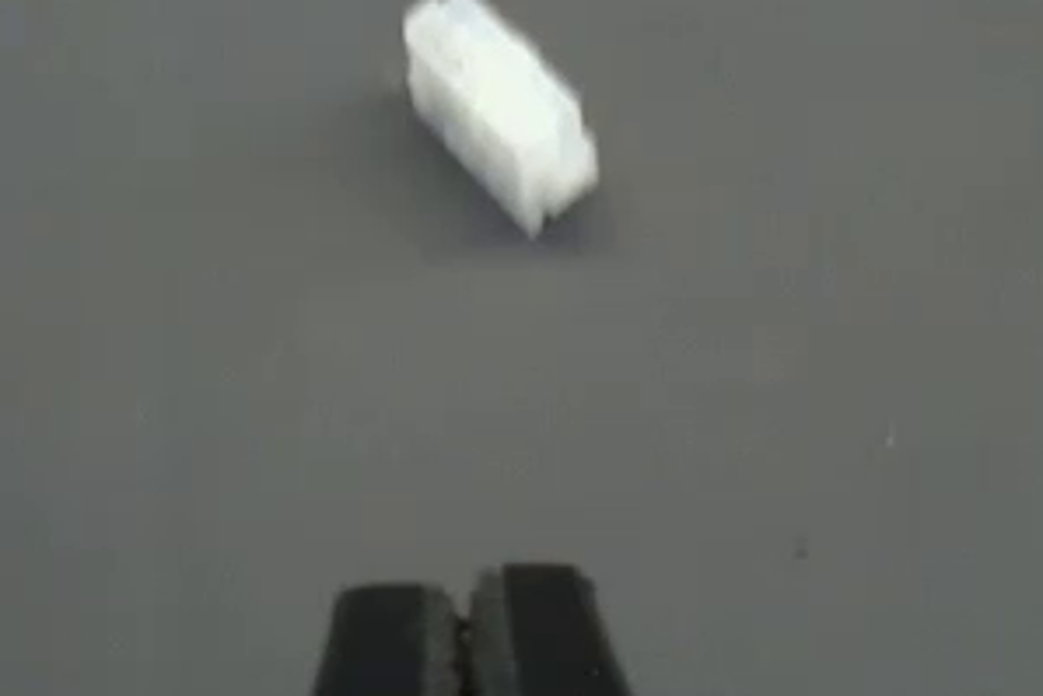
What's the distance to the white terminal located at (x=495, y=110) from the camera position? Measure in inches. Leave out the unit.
10.3

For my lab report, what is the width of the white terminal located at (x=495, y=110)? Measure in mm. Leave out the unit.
17

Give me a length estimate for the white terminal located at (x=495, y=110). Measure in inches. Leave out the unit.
1.3

